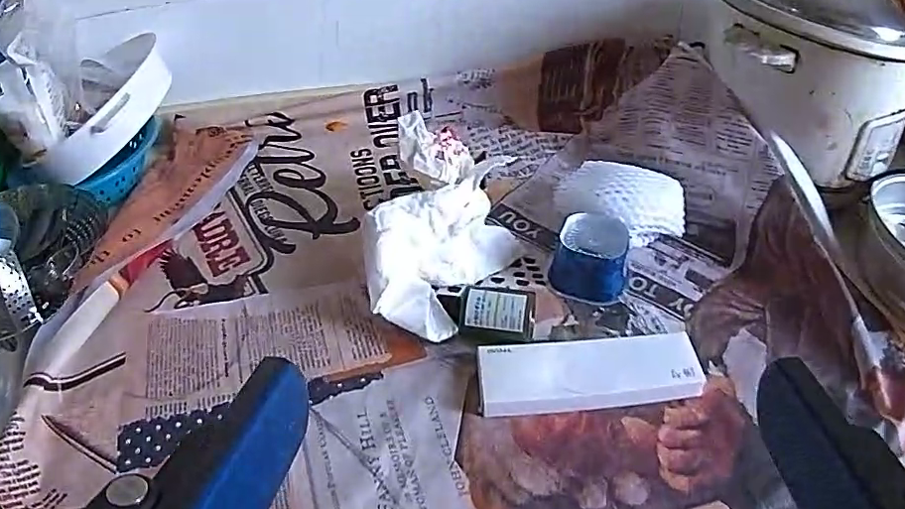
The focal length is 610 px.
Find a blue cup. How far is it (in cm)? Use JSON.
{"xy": [591, 256], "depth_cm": 47.6}
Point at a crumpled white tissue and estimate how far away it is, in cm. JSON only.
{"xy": [433, 246], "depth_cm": 46.0}
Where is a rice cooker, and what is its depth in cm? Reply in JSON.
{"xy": [820, 77], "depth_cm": 52.1}
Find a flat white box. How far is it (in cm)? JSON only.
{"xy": [591, 375], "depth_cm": 40.9}
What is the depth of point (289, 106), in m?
0.666
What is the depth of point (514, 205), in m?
0.592
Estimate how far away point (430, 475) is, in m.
0.350
